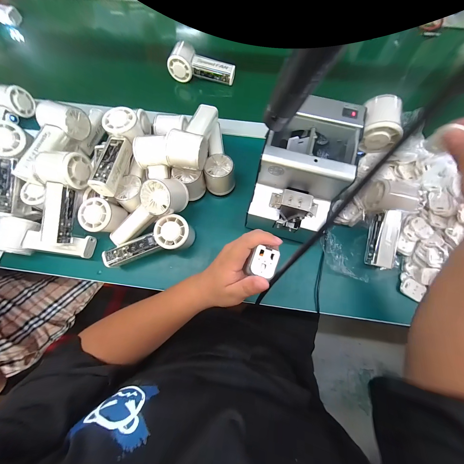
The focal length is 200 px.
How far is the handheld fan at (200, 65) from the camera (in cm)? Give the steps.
Endpoints: (169, 55), (231, 85)
Physical size ≈ 16.5 cm
Size in pixels = √((231 - 169)² + (85 - 55)²) = 69 px
Depth = focal length × physical size / size in pixels = 200 × 16.5 / 69 = 47.8 cm
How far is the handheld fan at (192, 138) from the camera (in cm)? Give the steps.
Endpoints: (201, 104), (183, 168)
Physical size ≈ 12.1 cm
Size in pixels = √((201 - 183)² + (168 - 104)²) = 66 px
Depth = focal length × physical size / size in pixels = 200 × 12.1 / 66 = 36.7 cm
